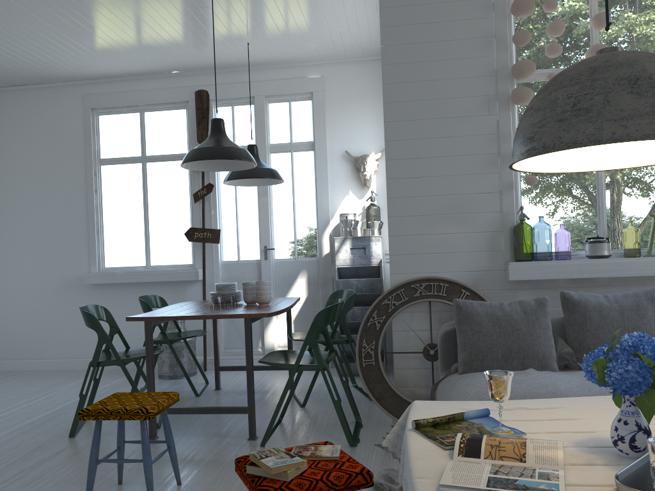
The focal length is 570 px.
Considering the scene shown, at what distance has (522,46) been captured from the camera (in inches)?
166

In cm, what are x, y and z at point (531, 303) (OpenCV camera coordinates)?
(136, 32, 377)

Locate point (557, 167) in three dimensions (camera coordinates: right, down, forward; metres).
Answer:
(0.81, -0.31, 2.00)

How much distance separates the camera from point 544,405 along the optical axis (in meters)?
2.22

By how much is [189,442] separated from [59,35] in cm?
431

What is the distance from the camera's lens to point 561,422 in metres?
1.99

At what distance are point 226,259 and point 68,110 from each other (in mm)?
2798

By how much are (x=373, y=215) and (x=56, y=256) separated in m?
4.09

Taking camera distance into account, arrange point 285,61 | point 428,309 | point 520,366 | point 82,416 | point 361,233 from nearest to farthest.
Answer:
point 82,416, point 520,366, point 428,309, point 361,233, point 285,61

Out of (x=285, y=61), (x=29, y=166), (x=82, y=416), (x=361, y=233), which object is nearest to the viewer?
(x=82, y=416)

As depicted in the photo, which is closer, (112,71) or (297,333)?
(297,333)

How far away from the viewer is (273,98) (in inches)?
273

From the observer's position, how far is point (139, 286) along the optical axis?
7.14 metres

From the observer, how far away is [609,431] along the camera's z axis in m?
1.87

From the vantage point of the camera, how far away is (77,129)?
23.7ft

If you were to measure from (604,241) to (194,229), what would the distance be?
14.9 feet

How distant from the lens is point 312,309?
6.92 m

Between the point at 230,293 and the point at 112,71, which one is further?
the point at 112,71

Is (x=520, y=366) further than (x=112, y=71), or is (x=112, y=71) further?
(x=112, y=71)

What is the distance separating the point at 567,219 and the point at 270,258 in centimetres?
363

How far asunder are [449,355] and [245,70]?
464cm

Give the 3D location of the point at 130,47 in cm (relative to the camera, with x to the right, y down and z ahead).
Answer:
(-214, -226, 617)

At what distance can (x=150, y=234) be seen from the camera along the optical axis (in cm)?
718
